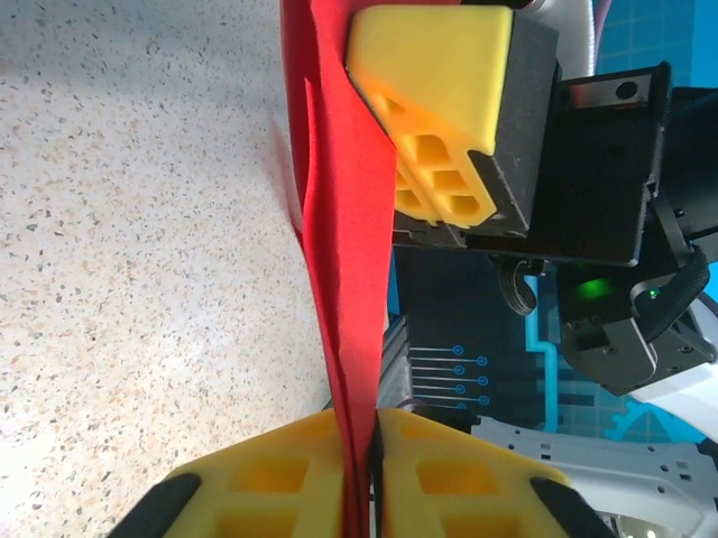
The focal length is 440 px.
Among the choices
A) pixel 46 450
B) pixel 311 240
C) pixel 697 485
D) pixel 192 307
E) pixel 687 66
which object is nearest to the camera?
pixel 311 240

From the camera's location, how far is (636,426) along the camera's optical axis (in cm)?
62.6

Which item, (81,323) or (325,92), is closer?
(325,92)

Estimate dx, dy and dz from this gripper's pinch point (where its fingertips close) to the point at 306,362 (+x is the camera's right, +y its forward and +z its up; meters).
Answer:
(-0.053, 0.337, -0.059)

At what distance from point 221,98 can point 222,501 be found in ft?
1.038

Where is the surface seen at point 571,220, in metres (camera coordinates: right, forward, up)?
(0.068, 0.138, 0.015)

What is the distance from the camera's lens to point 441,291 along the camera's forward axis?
728mm

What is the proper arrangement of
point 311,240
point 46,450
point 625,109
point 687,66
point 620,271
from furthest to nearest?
point 687,66, point 620,271, point 46,450, point 625,109, point 311,240

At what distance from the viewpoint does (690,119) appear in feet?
0.600

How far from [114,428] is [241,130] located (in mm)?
227

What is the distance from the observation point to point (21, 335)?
189mm

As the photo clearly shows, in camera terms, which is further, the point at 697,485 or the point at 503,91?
the point at 697,485

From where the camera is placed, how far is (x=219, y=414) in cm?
30.8

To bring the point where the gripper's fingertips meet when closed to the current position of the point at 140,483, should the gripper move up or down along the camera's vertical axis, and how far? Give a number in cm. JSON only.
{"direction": "down", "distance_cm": 8.8}

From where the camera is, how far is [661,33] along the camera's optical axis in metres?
0.551

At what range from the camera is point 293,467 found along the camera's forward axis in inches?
2.72

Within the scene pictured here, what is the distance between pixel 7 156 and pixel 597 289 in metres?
0.285

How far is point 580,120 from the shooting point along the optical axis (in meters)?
0.147

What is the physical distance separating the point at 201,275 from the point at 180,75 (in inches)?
5.15

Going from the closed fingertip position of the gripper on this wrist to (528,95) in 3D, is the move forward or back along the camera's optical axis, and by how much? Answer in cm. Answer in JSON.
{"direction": "forward", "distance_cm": 1.9}

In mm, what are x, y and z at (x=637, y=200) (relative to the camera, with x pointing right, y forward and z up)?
(83, 129, 20)

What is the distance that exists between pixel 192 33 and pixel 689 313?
363 millimetres

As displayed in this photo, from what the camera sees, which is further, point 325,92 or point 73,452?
point 73,452

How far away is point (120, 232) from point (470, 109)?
20.9 cm

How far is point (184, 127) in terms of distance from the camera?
28.4cm

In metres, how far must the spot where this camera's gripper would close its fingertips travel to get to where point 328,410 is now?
0.013

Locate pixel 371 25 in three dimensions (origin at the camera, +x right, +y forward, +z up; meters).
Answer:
(0.003, 0.094, 0.053)
